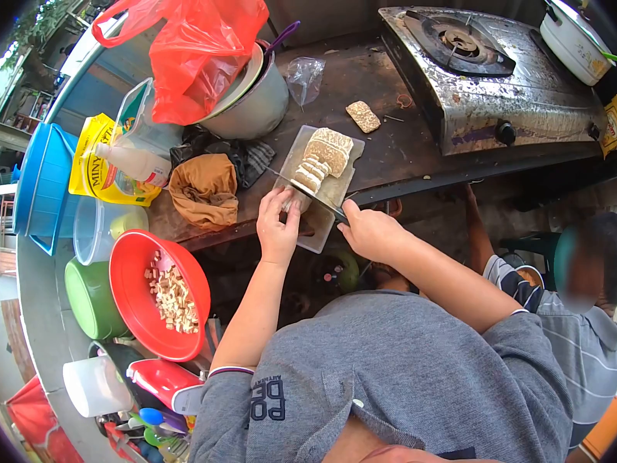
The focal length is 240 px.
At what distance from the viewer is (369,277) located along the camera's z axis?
1207 millimetres

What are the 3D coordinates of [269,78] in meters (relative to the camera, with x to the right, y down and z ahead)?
(-0.077, -0.300, 0.390)

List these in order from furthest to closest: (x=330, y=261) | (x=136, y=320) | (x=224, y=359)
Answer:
(x=330, y=261) > (x=136, y=320) > (x=224, y=359)

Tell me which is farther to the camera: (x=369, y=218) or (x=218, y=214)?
(x=218, y=214)

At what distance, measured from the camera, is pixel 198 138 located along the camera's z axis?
472 mm

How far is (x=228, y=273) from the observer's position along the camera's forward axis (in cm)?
114.5

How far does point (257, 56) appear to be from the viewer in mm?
356

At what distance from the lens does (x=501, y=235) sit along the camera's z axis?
3.646 feet

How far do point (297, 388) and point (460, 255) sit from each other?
1.252m

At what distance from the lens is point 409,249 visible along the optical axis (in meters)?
0.293

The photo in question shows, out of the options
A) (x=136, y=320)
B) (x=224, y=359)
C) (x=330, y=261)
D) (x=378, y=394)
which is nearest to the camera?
(x=378, y=394)

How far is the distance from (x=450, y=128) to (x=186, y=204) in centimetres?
51.9

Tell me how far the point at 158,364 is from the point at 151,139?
550 mm

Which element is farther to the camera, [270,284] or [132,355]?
[132,355]

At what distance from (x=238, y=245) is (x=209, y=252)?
17.0cm

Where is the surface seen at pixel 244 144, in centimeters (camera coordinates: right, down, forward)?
(-14.8, -20.2, 50.9)

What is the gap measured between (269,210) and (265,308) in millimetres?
159

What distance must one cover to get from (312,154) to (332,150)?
0.040m

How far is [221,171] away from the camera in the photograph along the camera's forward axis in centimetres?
43.6

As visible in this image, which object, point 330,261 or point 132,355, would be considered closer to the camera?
point 132,355

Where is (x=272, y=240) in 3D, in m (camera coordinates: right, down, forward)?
(-0.059, 0.015, 0.384)

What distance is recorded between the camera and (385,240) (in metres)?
0.311

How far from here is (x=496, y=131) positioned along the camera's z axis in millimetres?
303
